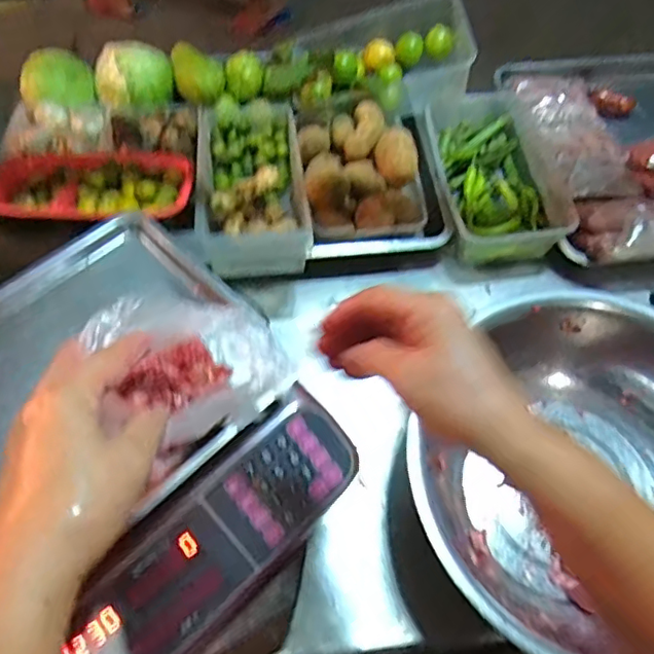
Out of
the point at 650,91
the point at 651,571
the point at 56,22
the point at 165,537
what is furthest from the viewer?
the point at 56,22

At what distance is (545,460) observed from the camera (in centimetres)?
31.0

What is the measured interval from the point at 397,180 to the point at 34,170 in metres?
0.437

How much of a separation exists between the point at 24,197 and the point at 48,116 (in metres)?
0.205

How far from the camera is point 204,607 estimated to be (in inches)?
18.68

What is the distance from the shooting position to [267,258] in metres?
0.710

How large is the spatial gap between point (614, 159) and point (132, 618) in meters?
0.828

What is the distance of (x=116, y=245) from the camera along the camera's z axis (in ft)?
1.827

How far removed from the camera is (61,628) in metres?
0.231

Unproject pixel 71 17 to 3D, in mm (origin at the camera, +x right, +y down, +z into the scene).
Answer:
(-912, -1102, 2129)

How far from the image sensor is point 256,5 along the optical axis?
212.2 centimetres

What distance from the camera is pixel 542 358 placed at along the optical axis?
2.326 feet

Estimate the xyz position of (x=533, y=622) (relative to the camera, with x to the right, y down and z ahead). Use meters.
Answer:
(0.198, 0.283, 0.572)

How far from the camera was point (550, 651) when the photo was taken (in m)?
0.483

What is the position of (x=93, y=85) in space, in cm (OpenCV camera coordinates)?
(-33.4, -34.4, 85.1)

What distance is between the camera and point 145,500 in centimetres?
46.1

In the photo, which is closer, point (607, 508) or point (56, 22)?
point (607, 508)

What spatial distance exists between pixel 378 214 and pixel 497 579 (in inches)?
17.40

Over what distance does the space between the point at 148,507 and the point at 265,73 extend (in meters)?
0.666

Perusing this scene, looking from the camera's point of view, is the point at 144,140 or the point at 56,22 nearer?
the point at 144,140

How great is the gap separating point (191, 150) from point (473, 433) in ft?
2.057

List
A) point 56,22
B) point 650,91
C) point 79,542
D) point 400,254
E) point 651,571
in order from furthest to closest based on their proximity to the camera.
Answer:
point 56,22 → point 650,91 → point 400,254 → point 651,571 → point 79,542

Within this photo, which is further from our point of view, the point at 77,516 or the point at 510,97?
the point at 510,97
